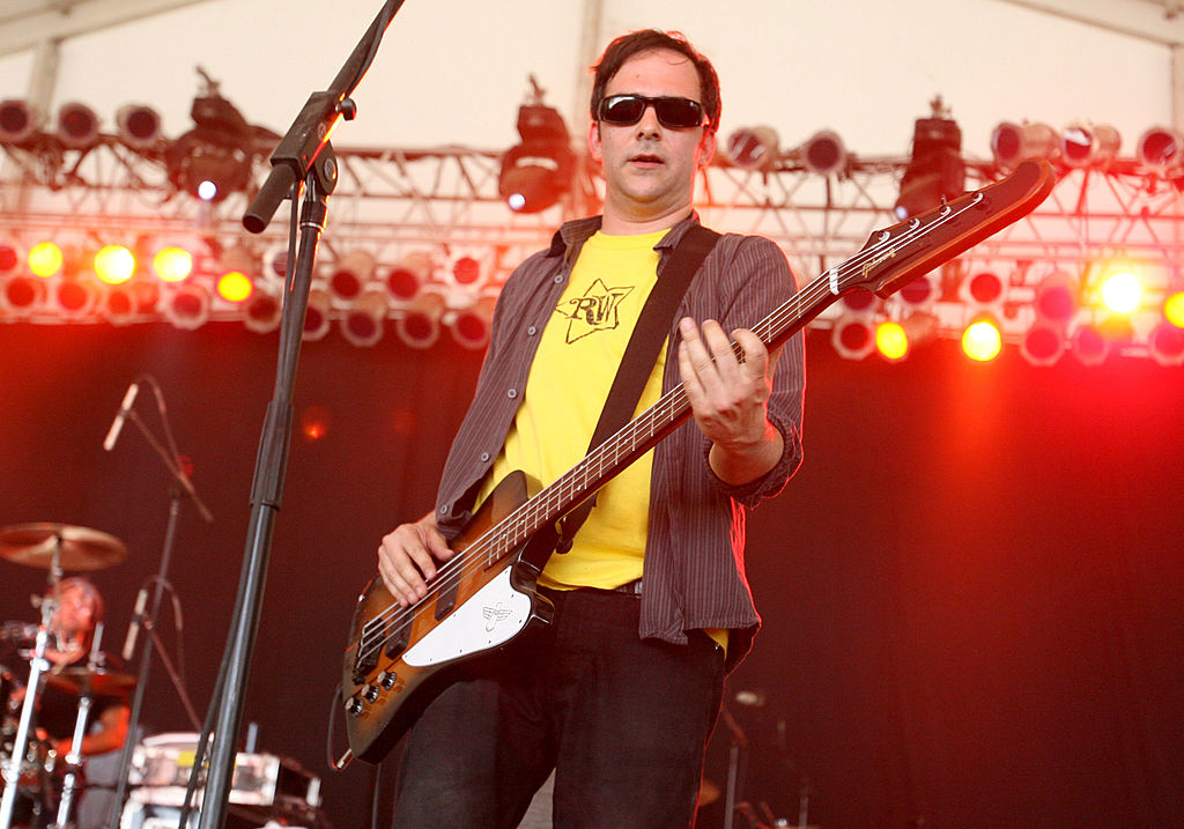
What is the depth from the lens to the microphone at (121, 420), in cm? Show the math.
Opposite edges: (137, 382), (106, 450)
Real span across the line of sight: about 40.7 cm
Span in pixels = sqrt((137 - 106)^2 + (450 - 382)^2) = 75 px
Focal length: about 1130 px
Depth = focal length * real span / span in pixels = 1130 * 40.7 / 75 = 613.2 cm
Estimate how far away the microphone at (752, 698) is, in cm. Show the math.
Opposite edges: (734, 696), (766, 702)
Real span across the line of sight: about 19.3 cm
Span in pixels = sqrt((766 - 734)^2 + (702 - 696)^2) = 33 px
Depth = focal length * real span / span in pixels = 1130 * 19.3 / 33 = 660.9 cm
